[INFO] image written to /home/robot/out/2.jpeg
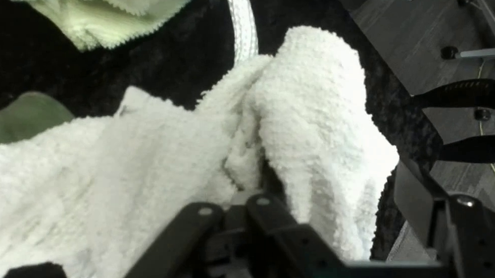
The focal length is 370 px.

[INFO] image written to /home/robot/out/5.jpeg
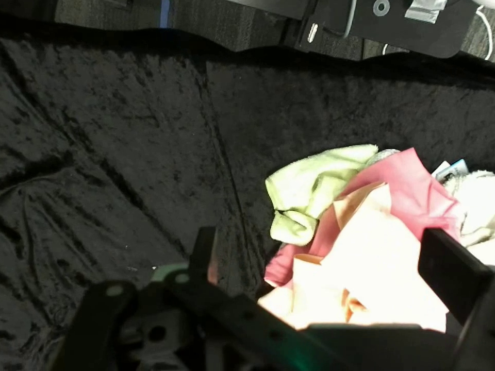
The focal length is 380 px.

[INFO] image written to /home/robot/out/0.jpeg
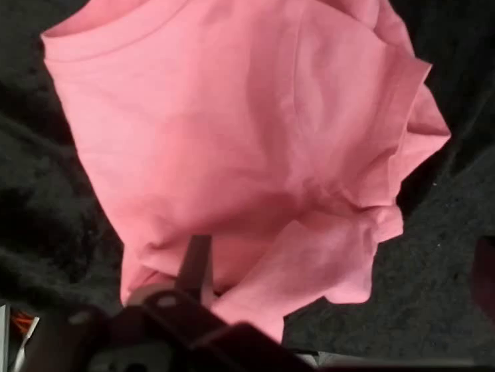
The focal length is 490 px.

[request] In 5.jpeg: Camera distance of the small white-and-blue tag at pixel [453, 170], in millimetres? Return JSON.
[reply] {"answer_mm": 491}
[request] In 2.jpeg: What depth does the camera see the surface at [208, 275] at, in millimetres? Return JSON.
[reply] {"answer_mm": 112}
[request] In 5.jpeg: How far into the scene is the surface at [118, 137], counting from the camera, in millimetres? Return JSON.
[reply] {"answer_mm": 455}
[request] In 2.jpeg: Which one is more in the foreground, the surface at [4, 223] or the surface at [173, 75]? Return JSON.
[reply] {"answer": "surface at [4, 223]"}
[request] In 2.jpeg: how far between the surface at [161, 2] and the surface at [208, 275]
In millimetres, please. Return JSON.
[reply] {"answer_mm": 158}
